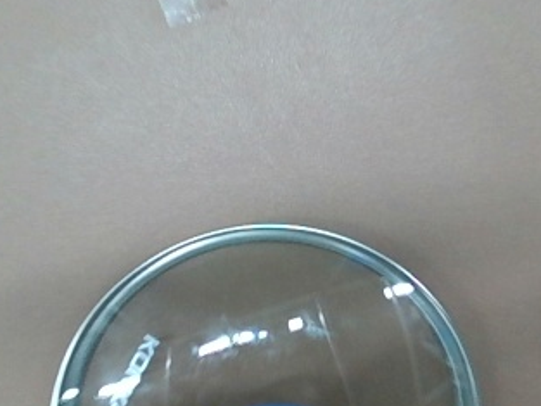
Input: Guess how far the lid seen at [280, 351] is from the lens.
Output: 26.2 cm
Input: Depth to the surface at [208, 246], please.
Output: 26.0 cm
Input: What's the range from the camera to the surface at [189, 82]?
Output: 25.8 cm
